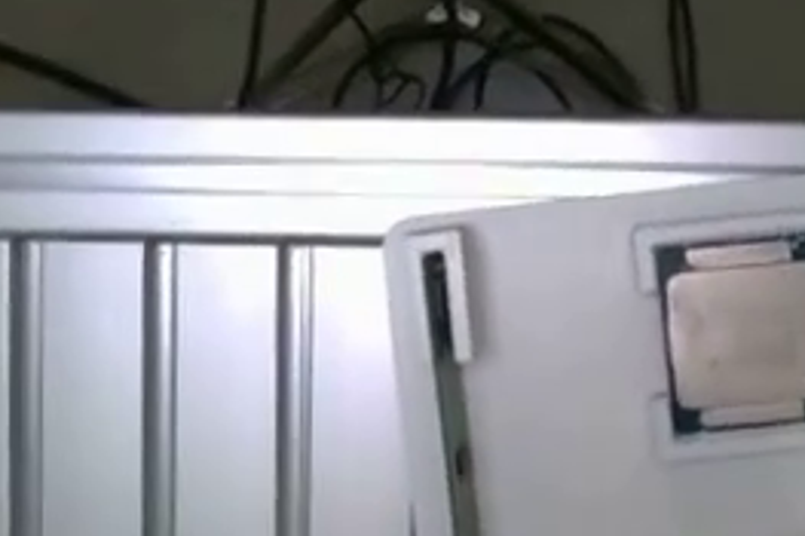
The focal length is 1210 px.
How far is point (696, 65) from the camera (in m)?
1.198
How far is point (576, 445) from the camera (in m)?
0.342
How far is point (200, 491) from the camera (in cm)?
35.2
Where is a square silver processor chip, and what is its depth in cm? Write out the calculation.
Pixel: (739, 298)
Edges: (737, 242), (754, 425)
Size in the image = sqrt((754 - 737)^2 + (425 - 242)^2) = 184 px
True size ≈ 5.0 cm
Depth = focal length * true size / size in the image = 1210 * 5.0 / 184 = 32.9 cm
